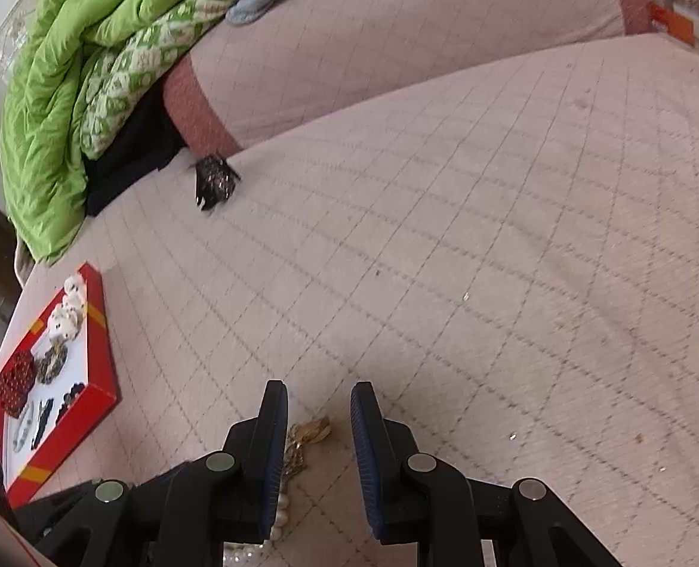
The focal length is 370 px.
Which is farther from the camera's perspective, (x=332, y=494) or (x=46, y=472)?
(x=46, y=472)

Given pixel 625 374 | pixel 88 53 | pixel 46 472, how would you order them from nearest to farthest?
pixel 625 374
pixel 46 472
pixel 88 53

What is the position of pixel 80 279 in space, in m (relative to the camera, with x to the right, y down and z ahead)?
(-0.337, -0.008, 0.372)

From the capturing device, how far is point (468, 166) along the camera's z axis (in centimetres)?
27.1

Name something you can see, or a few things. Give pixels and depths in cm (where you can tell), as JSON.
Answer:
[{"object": "tray", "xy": [95, 397], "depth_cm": 24.0}, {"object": "gold chain", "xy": [307, 436]}]

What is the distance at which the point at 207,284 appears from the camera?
30.9 centimetres

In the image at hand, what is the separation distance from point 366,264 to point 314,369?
3.17 inches

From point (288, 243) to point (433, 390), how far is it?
0.565ft

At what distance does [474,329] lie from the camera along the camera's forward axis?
19.3cm

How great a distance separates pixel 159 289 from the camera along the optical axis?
1.115 feet

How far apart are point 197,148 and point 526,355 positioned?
53.4cm

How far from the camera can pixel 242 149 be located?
1.641 ft

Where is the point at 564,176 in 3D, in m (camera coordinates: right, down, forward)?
(0.158, -0.079, 0.227)

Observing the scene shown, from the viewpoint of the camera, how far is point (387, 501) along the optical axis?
70mm

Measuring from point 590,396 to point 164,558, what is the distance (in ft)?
0.59

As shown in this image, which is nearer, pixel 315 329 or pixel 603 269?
pixel 603 269

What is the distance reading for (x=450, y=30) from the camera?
374mm

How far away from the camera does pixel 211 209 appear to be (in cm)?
39.3
